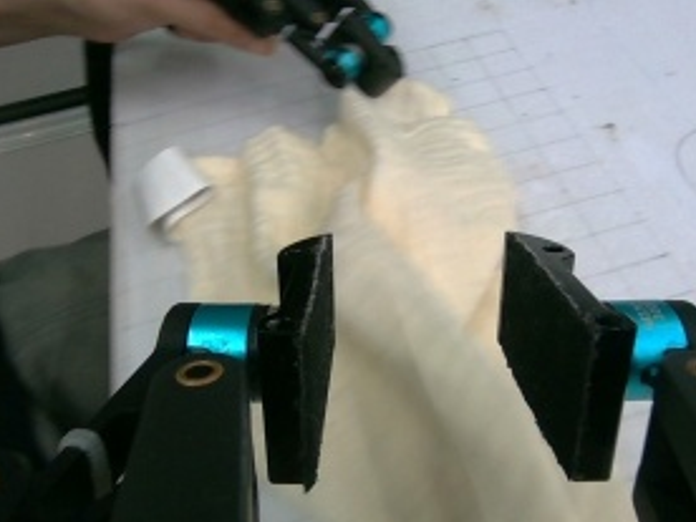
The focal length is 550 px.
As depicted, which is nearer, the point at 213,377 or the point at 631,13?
the point at 213,377

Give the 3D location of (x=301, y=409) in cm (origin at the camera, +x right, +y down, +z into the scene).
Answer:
(-0.6, 2.0, 7.5)

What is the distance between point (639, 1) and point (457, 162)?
0.641ft

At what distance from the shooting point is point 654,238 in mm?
237

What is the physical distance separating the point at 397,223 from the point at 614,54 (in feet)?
0.620

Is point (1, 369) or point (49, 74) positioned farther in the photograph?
point (49, 74)

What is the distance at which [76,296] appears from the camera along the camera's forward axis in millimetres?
345

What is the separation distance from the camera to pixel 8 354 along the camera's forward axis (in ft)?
1.080

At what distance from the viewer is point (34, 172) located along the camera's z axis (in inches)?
49.04

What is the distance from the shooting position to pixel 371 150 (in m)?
0.247

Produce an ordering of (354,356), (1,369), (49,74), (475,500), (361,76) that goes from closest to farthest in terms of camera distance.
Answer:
(475,500) → (354,356) → (361,76) → (1,369) → (49,74)

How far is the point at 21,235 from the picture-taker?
1.148 metres

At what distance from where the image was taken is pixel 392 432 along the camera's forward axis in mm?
200

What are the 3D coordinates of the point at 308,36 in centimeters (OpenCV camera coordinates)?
(-1.9, -10.8, 26.4)

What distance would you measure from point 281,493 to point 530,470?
3.43 inches

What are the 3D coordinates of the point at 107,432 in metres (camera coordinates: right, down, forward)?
(-0.028, 0.020, 0.066)

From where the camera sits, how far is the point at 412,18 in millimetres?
349

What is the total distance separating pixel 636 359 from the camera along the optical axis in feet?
0.245

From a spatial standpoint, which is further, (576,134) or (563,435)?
(576,134)

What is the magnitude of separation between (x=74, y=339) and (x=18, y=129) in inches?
48.69

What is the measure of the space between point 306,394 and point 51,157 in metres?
1.390

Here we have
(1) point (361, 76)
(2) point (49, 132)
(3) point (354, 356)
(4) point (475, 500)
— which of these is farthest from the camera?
(2) point (49, 132)

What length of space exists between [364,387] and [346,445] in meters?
0.022
